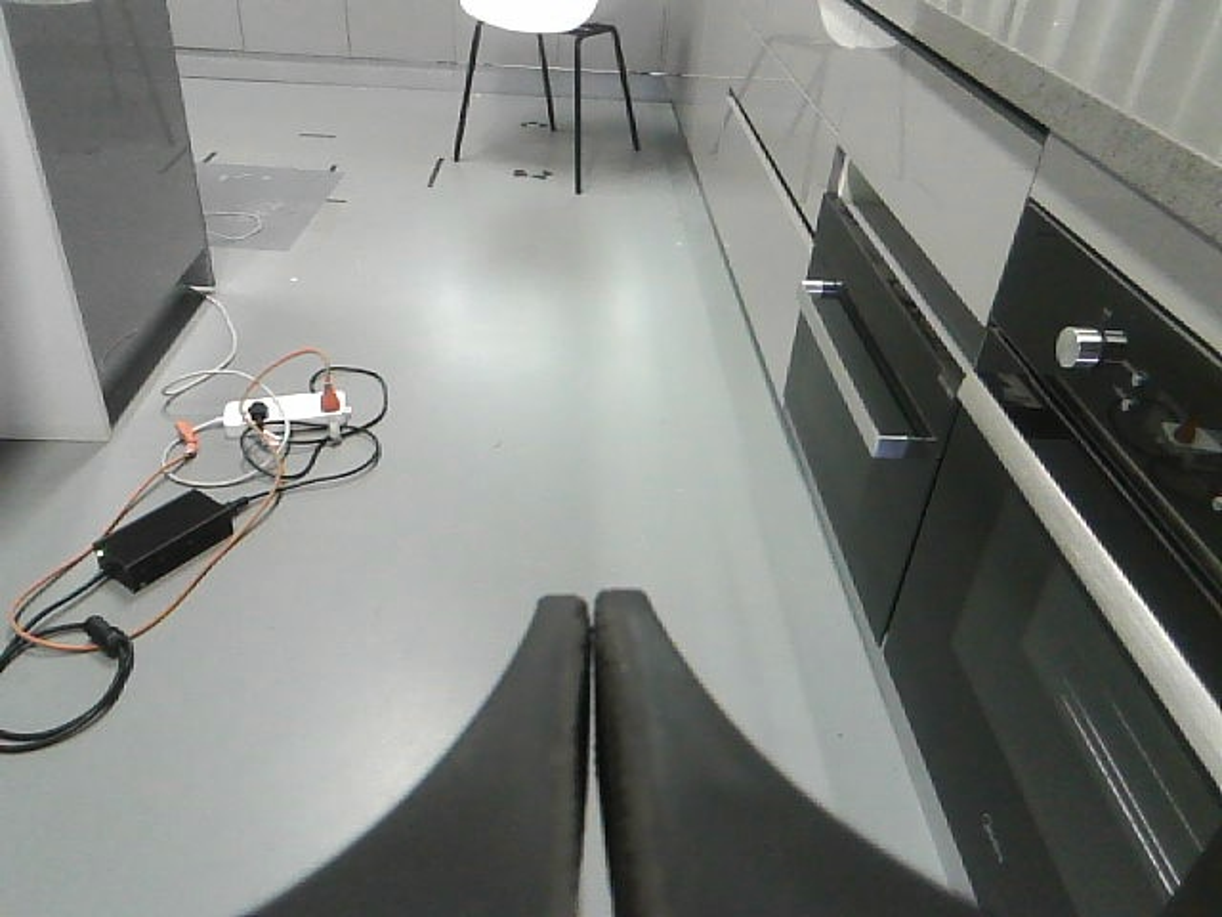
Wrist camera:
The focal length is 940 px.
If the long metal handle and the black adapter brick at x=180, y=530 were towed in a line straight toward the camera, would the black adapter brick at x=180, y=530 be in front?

no

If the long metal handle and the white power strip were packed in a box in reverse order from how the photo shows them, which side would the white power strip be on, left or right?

right

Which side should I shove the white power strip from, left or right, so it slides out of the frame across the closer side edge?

right

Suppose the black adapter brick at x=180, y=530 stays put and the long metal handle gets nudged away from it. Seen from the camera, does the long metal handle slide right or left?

right

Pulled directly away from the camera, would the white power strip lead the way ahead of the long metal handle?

yes

